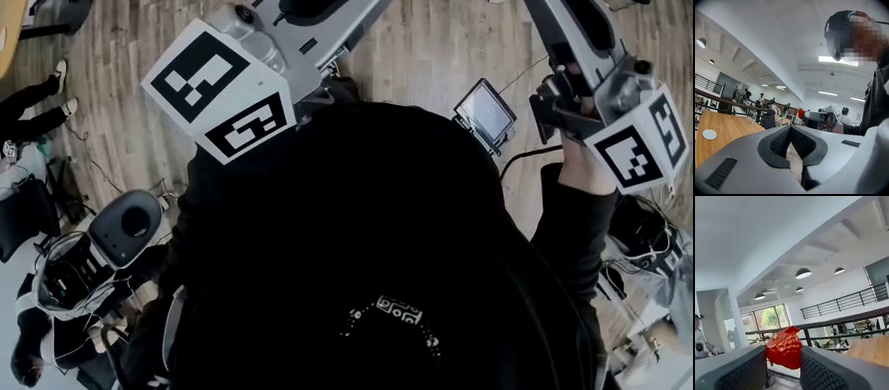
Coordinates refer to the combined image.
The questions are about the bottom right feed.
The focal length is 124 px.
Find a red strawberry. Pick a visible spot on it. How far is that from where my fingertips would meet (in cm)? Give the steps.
Where the fingertips would meet: at (776, 349), depth ≈ 10.7 cm
Red strawberry: at (784, 348), depth ≈ 10.0 cm
Ahead = object depth - fingertip depth = 10.0 - 10.7 = -0.7 cm
Right of the fingertips ≈ 0.8 cm
Down from the fingertips ≈ -0.4 cm
Total distance = √(ahead² + right² + down²) = √((-0.7)² + 0.8² + (-0.4)²) = 1.1 cm
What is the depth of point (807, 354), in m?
0.089
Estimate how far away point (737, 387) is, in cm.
6.5
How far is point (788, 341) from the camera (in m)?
0.103
